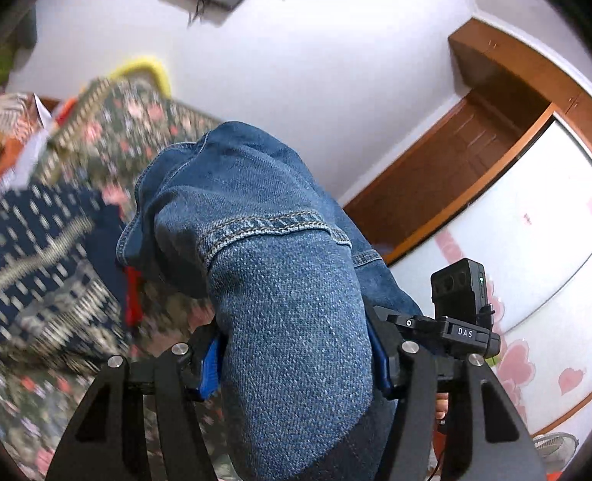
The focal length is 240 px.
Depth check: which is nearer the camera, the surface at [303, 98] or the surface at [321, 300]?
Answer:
The surface at [321, 300].
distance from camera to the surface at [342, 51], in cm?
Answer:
Approximately 110.0cm.
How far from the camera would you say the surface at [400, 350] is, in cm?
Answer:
Approximately 7.5cm.
